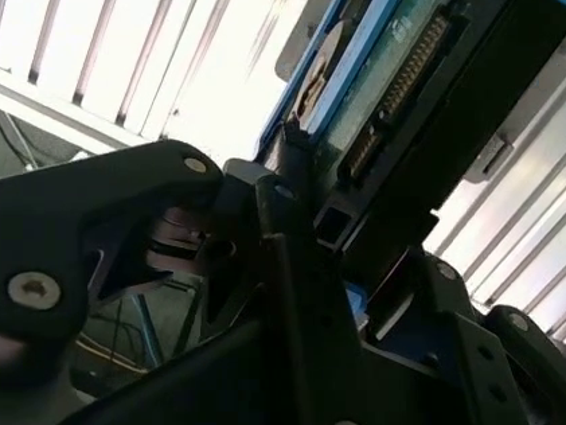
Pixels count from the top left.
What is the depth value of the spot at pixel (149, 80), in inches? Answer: 18.0 in.
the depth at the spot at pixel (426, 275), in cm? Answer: 12.0 cm.
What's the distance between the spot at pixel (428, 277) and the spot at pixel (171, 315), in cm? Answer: 160.9 cm.
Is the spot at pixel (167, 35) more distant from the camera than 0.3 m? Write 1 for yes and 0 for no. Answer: 1
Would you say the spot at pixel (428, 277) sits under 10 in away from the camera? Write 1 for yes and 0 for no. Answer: 1
